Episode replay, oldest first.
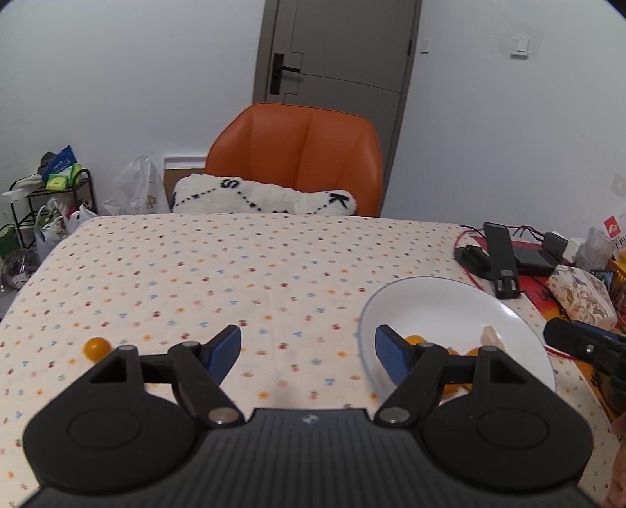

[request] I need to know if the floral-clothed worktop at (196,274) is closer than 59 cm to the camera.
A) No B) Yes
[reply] B
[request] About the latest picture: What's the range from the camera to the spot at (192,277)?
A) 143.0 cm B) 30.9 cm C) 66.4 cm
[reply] B
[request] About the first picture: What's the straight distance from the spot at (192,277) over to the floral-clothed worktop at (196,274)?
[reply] 0.6 cm.
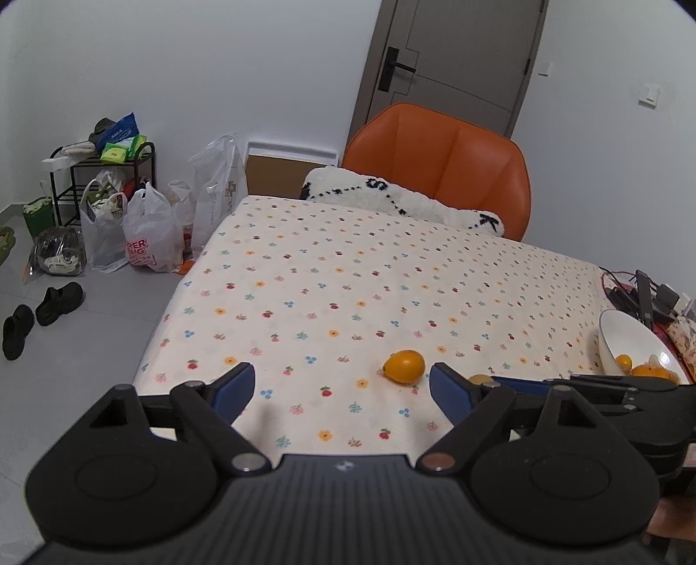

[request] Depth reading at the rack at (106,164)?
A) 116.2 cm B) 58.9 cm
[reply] A
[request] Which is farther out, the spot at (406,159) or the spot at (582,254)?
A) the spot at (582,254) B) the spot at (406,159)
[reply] A
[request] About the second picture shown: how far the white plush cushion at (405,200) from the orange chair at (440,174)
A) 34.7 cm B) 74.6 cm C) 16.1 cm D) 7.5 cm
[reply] C
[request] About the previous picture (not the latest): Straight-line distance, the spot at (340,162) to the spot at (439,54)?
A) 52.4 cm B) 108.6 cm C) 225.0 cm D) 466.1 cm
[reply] B
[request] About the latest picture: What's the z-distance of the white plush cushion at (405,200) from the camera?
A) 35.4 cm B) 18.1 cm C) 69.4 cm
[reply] C
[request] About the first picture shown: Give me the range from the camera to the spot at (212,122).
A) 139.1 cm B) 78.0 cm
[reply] A
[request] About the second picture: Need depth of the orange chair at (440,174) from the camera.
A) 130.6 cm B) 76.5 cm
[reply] B
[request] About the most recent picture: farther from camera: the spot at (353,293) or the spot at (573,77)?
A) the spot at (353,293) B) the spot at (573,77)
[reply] B
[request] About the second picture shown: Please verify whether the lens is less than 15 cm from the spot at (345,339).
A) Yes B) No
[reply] B
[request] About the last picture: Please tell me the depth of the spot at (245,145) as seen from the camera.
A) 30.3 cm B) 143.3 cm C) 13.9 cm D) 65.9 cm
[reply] B
